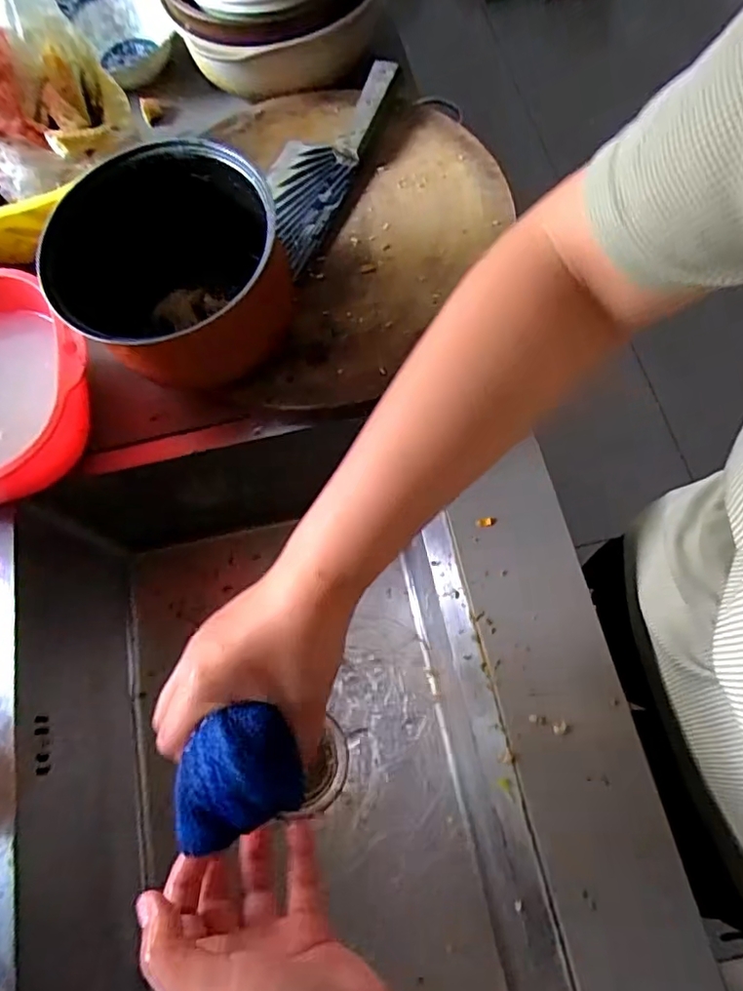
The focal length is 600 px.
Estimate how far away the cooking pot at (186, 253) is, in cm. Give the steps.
Opposite edges: (36, 266), (290, 266)
Actual span ~ 20.4 cm
Span in pixels = 290 - 36 = 254 px
Depth = focal length * actual span / span in pixels = 600 * 20.4 / 254 = 48.2 cm
